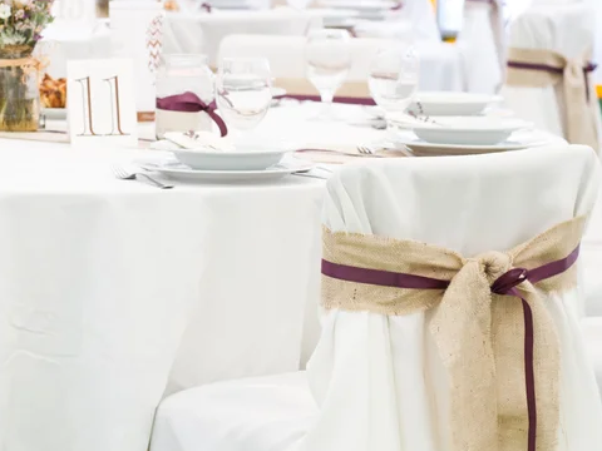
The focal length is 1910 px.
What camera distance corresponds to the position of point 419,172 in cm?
221

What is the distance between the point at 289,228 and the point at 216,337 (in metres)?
0.19

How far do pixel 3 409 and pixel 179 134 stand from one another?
1.98ft

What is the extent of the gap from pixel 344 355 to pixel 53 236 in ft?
1.80

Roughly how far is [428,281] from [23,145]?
1306mm

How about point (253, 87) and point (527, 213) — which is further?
point (253, 87)

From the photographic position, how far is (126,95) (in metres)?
3.41

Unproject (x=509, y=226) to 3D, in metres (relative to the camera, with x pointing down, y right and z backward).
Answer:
(0.00, 0.26, -2.35)

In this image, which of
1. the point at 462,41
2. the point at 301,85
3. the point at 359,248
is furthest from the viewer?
the point at 462,41

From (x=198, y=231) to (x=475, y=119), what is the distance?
1.10m

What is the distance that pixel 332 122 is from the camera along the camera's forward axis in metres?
4.08

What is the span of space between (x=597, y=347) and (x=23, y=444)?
927mm

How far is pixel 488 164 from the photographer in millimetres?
2272

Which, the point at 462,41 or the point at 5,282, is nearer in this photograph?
the point at 5,282

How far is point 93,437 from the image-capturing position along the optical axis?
8.85ft

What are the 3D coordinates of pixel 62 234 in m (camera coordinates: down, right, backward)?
(0.01, -0.32, -2.58)

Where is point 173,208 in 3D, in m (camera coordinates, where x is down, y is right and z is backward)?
(-0.02, -0.17, -2.60)

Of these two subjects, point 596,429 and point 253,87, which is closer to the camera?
point 596,429

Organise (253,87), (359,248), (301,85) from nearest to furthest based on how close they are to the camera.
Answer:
(359,248), (253,87), (301,85)

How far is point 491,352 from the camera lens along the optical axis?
2.29 m

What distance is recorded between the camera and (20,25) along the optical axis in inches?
138

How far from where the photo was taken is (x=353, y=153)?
3.30 meters

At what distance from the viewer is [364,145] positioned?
3.40m
